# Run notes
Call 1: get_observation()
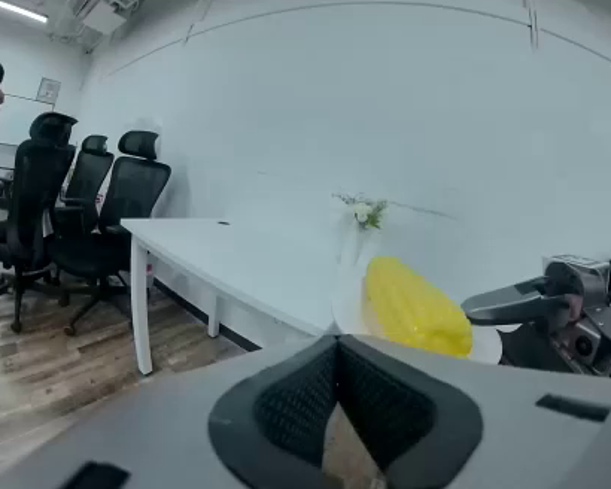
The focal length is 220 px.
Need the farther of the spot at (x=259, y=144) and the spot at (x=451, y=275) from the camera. The spot at (x=259, y=144)
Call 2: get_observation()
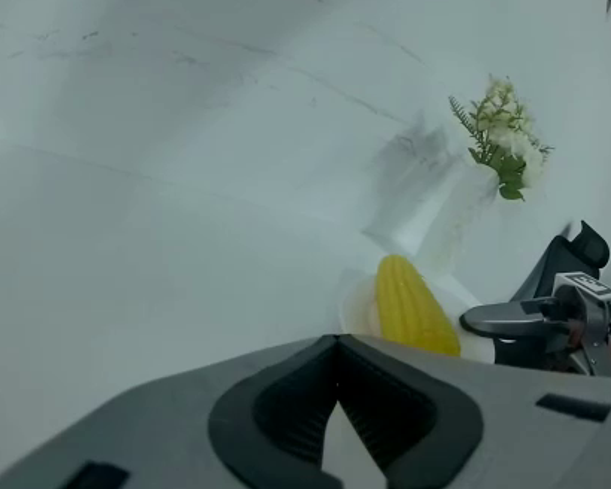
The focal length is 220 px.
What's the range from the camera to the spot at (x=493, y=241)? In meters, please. About 0.604 m
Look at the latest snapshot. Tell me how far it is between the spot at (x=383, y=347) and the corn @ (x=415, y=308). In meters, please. About 0.106 m
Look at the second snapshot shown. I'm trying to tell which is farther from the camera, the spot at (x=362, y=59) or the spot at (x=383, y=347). The spot at (x=362, y=59)
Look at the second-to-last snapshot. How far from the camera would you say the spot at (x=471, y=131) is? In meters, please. About 0.772 m
